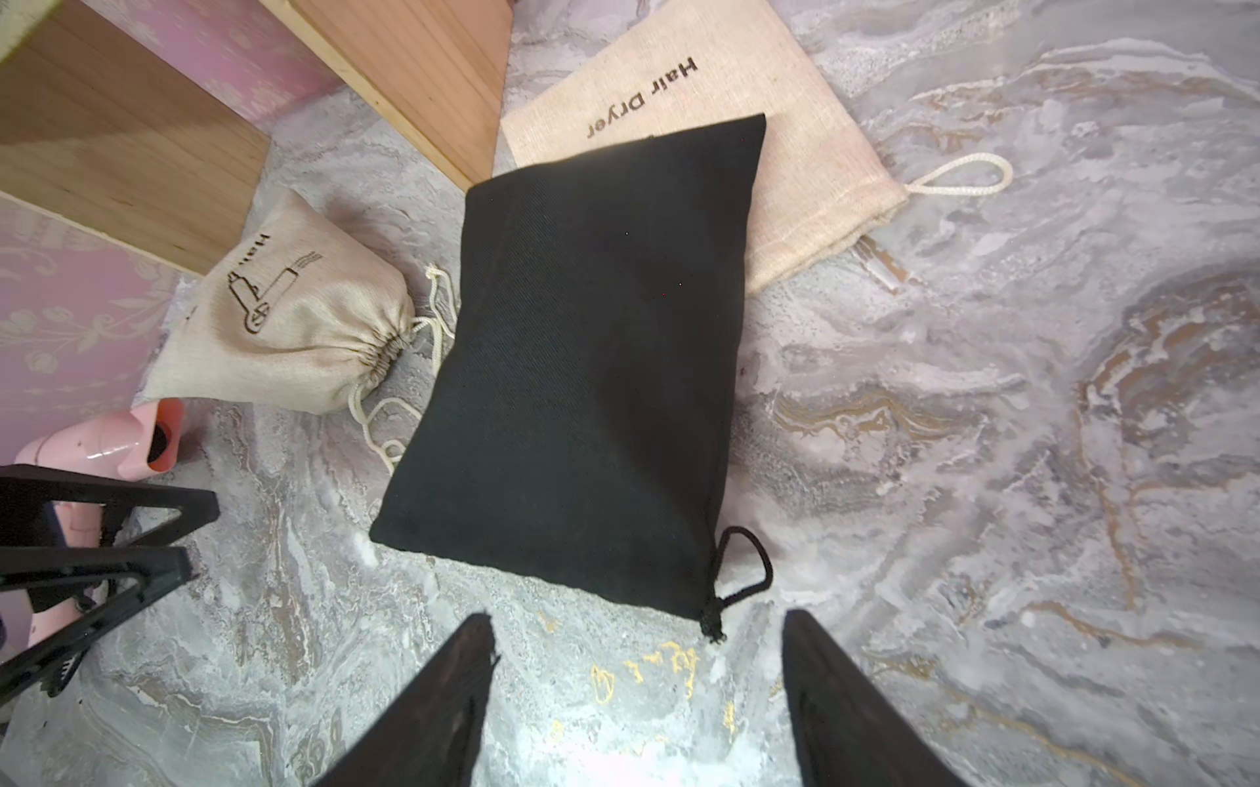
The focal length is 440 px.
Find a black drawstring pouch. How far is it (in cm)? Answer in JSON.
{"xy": [562, 473], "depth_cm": 19.1}
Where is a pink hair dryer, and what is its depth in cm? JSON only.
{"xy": [125, 446], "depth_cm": 40.5}
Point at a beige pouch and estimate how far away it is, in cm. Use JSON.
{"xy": [711, 61], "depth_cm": 30.8}
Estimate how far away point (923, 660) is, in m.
0.18
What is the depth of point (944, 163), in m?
0.23
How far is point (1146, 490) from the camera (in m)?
0.17
